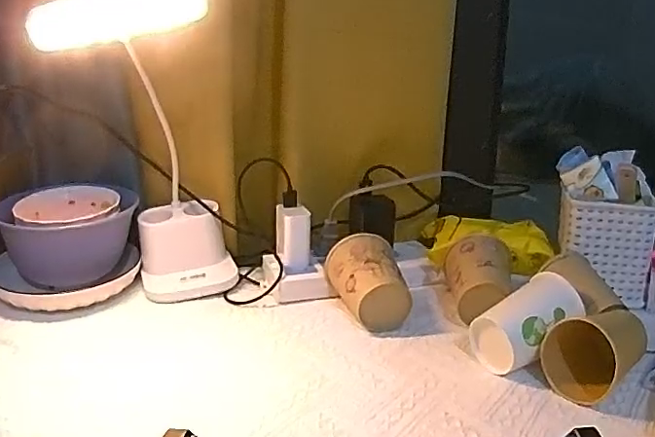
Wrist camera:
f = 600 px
Query: Would a gripper moving from the desk lamp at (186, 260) to the brown paper cup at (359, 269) need to go leftward in the frame?
Result: no
Query: Splitting the photo down the middle, which half would be safe to throw away if the desk lamp is needed, left or right?
Result: right
